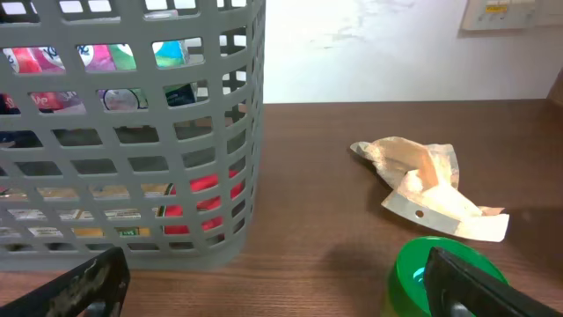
**The surface at (357, 212) is how far from the camera? Round it.**
34 centimetres

**Verify: the surface at (475, 123) has smaller depth from the camera than the surface at (522, 171). Answer yes or no.**
no

**Q: distance between the surface at (468, 141) and the surface at (357, 212)? Round it.**
27 centimetres

**Any idea how far the surface at (278, 163) is from the surface at (522, 171)? Round it.**
34 centimetres

**For my depth test, please say which of the surface at (468, 141) and the surface at (161, 124) is the farther object.**
the surface at (468, 141)

**Depth reading at the surface at (278, 163)? Round it.**
43 centimetres

